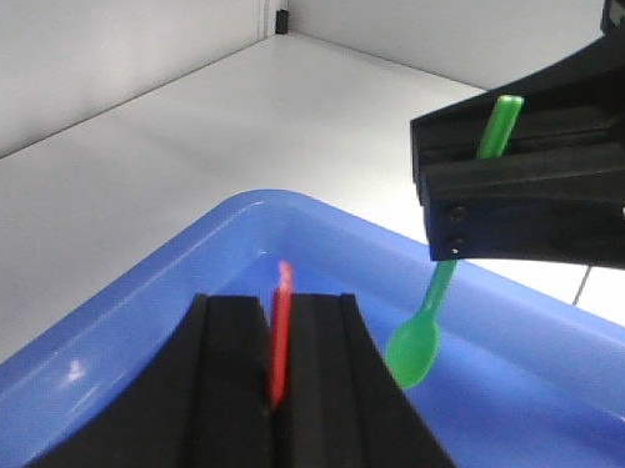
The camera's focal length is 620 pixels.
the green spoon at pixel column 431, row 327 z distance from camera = 19.9 centimetres.
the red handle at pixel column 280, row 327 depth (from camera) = 9.8 centimetres.
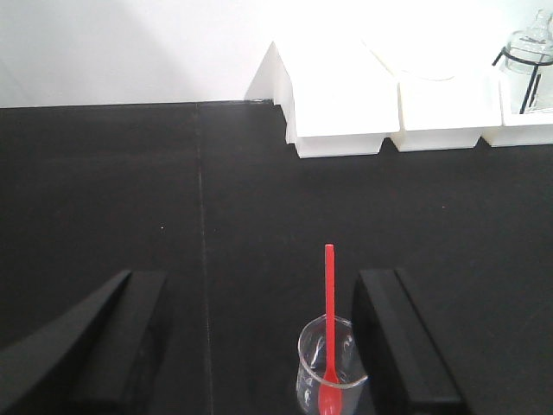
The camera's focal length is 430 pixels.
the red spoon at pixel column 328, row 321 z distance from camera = 34.7 centimetres.
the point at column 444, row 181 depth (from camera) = 62.1 centimetres.
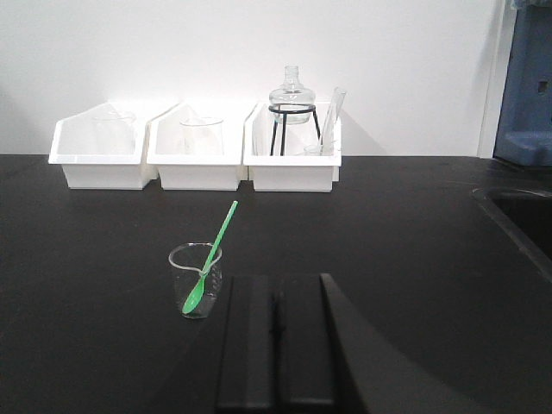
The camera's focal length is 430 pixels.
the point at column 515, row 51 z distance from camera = 76.8 centimetres.
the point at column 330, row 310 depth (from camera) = 9.6 centimetres.
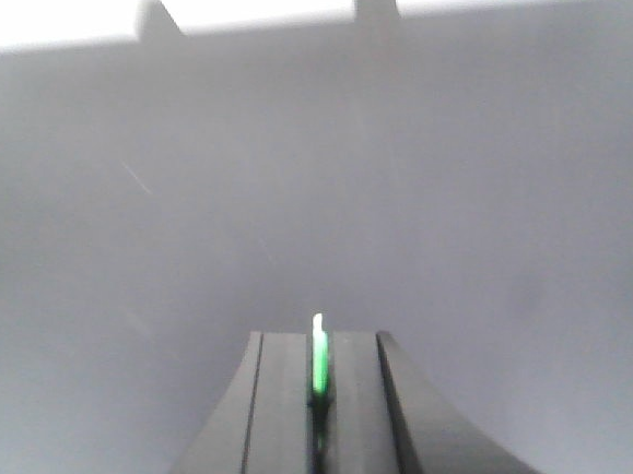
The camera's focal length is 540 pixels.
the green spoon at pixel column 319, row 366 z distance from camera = 10.8 centimetres.
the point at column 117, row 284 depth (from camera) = 32.6 centimetres.
